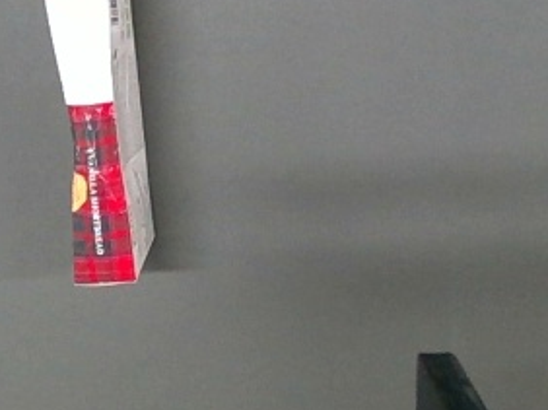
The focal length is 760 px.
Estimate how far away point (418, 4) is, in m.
0.52
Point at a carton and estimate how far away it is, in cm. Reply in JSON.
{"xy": [98, 121], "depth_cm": 47.6}
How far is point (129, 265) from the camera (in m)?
0.50
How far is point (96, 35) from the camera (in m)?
0.44
